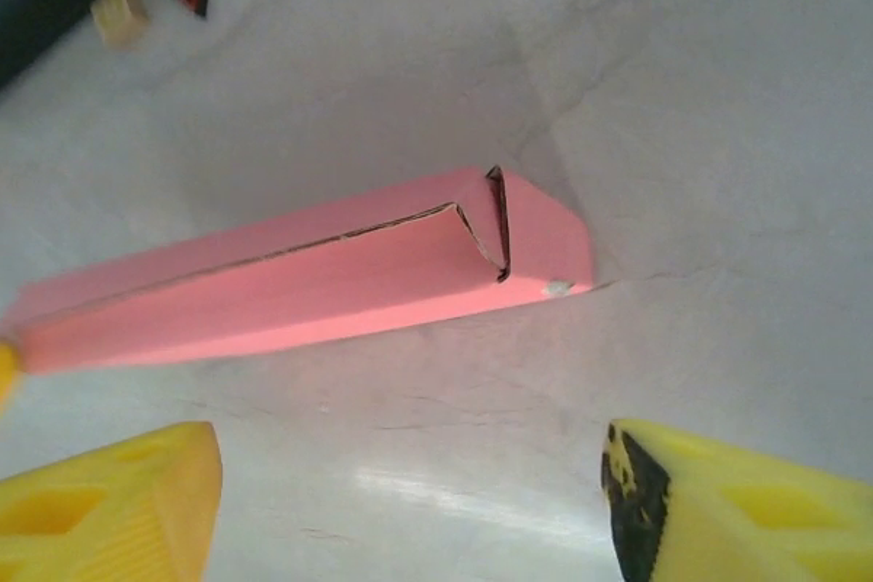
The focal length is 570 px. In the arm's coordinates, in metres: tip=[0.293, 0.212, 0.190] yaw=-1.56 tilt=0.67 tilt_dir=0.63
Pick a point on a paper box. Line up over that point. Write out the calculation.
Paper box: pixel (467, 240)
Where the gripper would land: (577, 337)
Offset right in the image ≈ -0.005 m
Offset up in the image ≈ 0.036 m
Image right, in the arm's axes = (cos(yaw), sin(yaw)) = (cos(-1.56), sin(-1.56)) = (0.011, -1.000)
Image up, in the arm's axes = (-sin(yaw), cos(yaw)) = (1.000, 0.011)
Move = offset right · image right + offset up · image up = -0.005 · (0.011, -1.000) + 0.036 · (1.000, 0.011) = (0.036, 0.005) m
Target = tip + move = (0.293, 0.212) + (0.036, 0.005) = (0.329, 0.217) m
Length of the move = √(0.036² + 0.005²) = 0.036 m
Already lined up (within 0.02 m)? 0.036 ≥ 0.02, so no
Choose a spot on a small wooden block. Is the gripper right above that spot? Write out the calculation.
Small wooden block: pixel (121, 18)
Where the gripper would land: (577, 337)
Offset right in the image ≈ -0.276 m
Offset up in the image ≈ 0.197 m
Image right, in the arm's axes = (cos(yaw), sin(yaw)) = (cos(-1.56), sin(-1.56)) = (0.011, -1.000)
Image up, in the arm's axes = (-sin(yaw), cos(yaw)) = (1.000, 0.011)
Move = offset right · image right + offset up · image up = -0.276 · (0.011, -1.000) + 0.197 · (1.000, 0.011) = (0.194, 0.278) m
Target = tip + move = (0.293, 0.212) + (0.194, 0.278) = (0.487, 0.490) m
Length of the move = √(0.194² + 0.278²) = 0.339 m
Lined up (within 0.02 m)? 0.339 ≥ 0.02, so no
